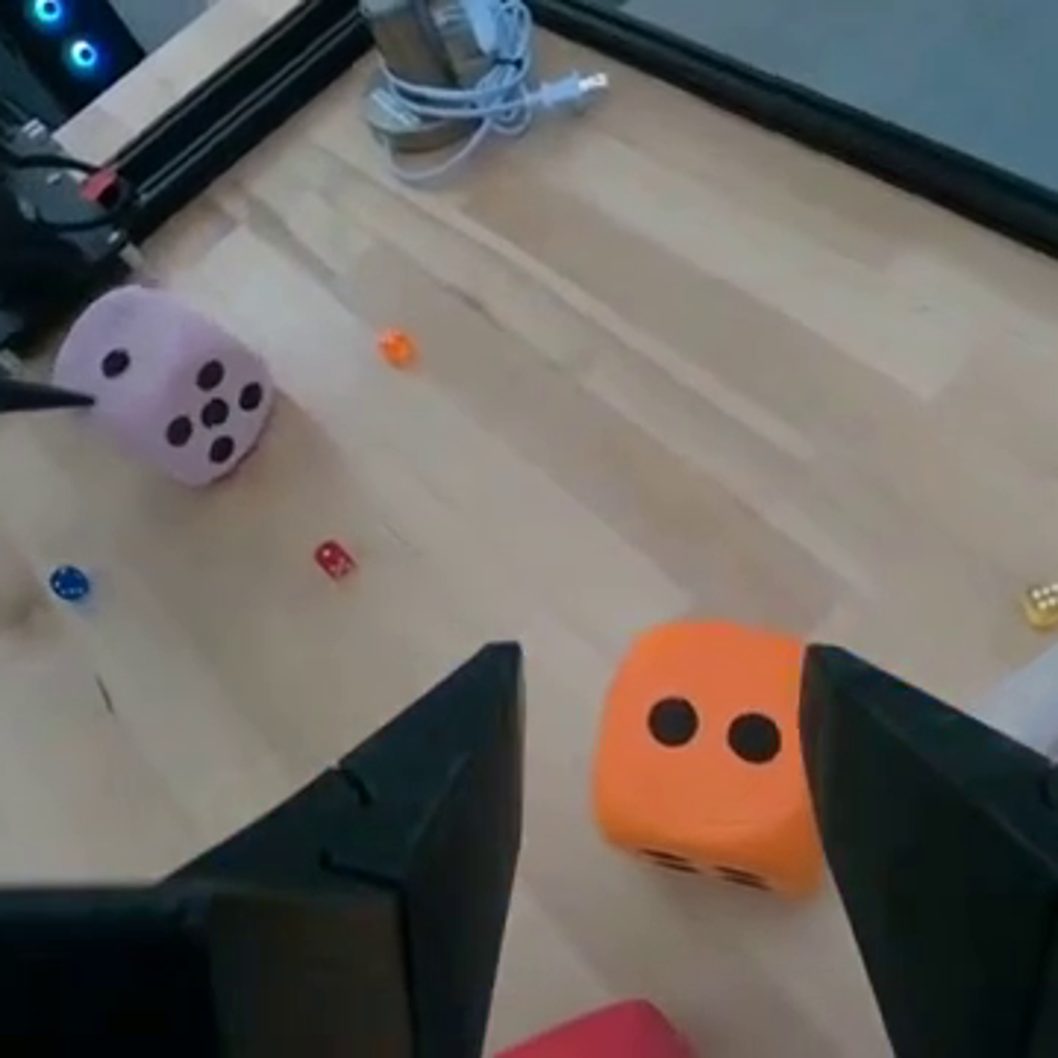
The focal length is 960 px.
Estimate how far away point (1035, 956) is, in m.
0.06
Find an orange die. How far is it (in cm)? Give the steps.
Location: (709, 747)
Opposite edges: (708, 624), (708, 871)
Size in the image = 871 - 624 = 247 px
True size ≈ 8.2 cm
Depth = focal length × true size / size in the image = 960 × 8.2 / 247 = 31.9 cm
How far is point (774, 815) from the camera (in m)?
0.30
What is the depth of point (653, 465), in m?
0.47
